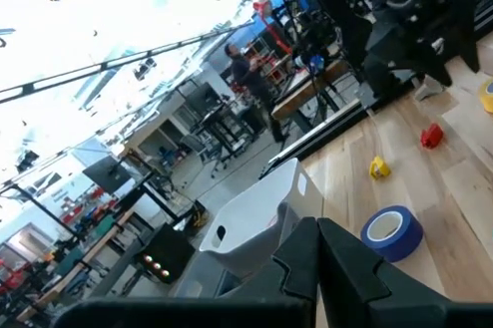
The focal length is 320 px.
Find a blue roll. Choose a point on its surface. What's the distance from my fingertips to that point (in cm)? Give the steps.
Where the fingertips would meet: at (316, 239), depth ≈ 11.0 cm
Blue roll: at (391, 233), depth ≈ 34.5 cm
Ahead = object depth - fingertip depth = 34.5 - 11.0 = 23.5 cm
Right of the fingertips ≈ 10.2 cm
Down from the fingertips ≈ 3.6 cm
Distance = √(ahead² + right² + down²) = √(23.5² + 10.2² + 3.6²) = 25.9 cm
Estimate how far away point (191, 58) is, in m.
5.017
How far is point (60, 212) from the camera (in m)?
3.723
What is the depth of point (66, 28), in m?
3.932
